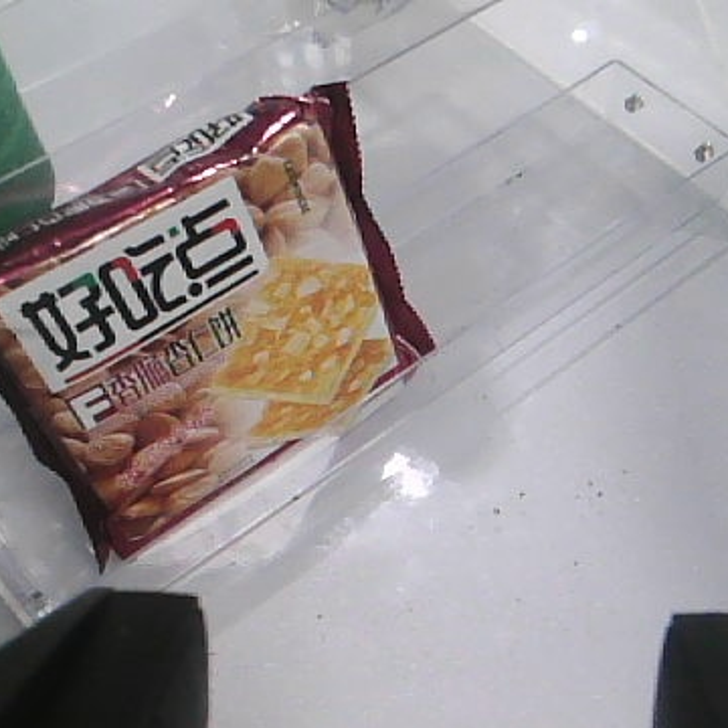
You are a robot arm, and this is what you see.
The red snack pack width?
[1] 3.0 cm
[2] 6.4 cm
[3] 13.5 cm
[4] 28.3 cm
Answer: 3
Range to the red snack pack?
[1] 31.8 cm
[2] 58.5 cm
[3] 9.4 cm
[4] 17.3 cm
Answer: 1
